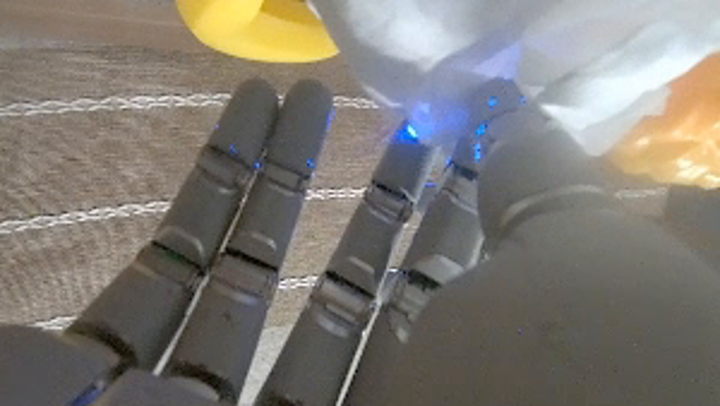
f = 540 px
The segment joining the surface at (718, 157) and the surface at (104, 8) has a length of 36.7 cm.
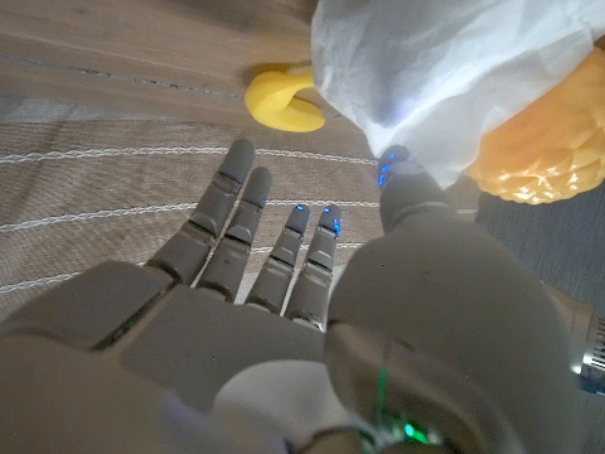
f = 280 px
The segment joining the surface at (246, 27) and the pineapple at (566, 126) has a length of 17.6 cm.
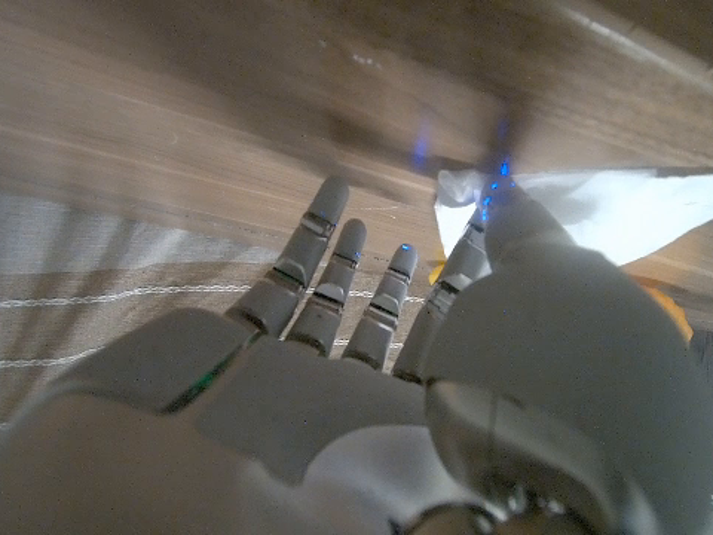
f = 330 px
The segment joining the surface at (440, 89) and the tissue paper at (617, 216) has a length of 11.0 cm.
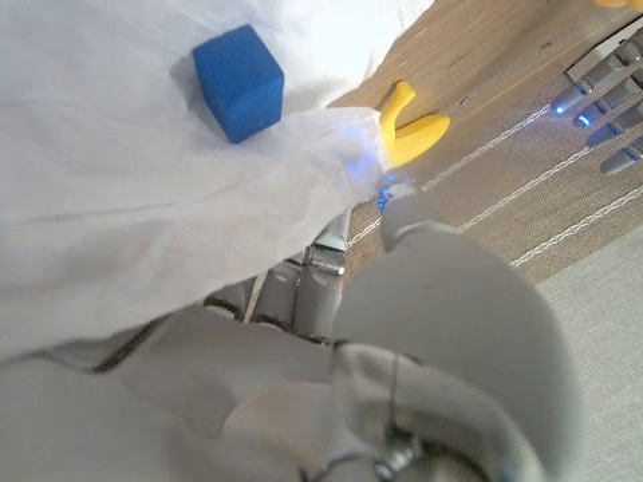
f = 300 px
The segment joining the surface at (587, 161) and the small blue block at (239, 82) has a length of 72.9 cm.
